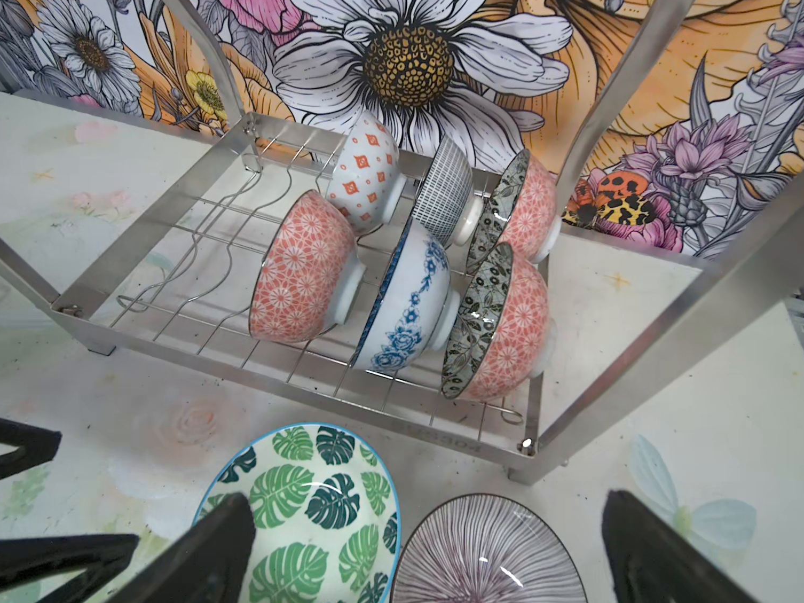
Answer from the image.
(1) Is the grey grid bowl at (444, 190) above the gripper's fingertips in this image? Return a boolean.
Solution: true
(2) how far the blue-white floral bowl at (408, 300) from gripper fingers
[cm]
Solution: around 14.3 centimeters
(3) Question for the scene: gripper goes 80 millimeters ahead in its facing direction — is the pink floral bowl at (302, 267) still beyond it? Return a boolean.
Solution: true
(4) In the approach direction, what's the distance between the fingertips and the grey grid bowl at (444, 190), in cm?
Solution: around 25.0 centimeters
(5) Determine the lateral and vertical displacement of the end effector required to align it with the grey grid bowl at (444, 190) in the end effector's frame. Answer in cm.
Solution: right by 1.7 centimeters / up by 3.3 centimeters
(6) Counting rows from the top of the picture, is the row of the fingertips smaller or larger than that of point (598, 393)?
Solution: larger
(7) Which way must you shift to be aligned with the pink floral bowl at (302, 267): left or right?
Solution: left
